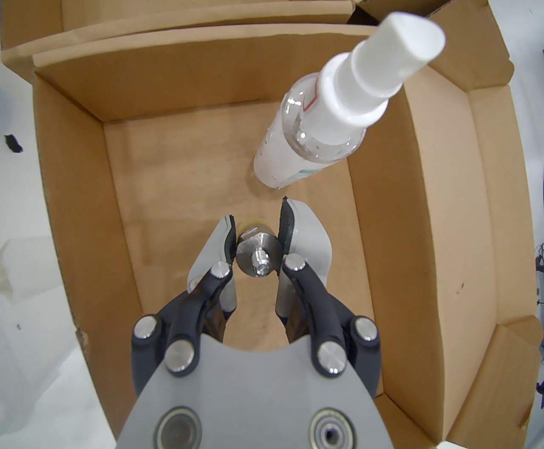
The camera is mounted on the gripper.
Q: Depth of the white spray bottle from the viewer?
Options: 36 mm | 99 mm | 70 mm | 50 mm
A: 70 mm
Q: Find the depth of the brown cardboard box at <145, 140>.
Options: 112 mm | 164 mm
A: 164 mm
